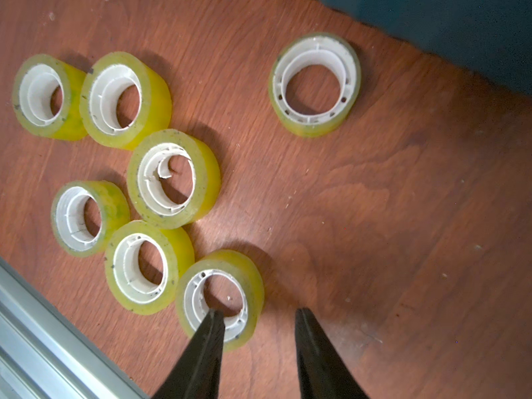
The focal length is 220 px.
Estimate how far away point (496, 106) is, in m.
0.098
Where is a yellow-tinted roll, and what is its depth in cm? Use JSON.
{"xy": [143, 297], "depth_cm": 12.5}
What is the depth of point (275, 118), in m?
0.120
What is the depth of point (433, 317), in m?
0.109
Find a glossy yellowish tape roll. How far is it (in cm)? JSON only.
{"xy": [81, 244], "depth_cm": 13.6}
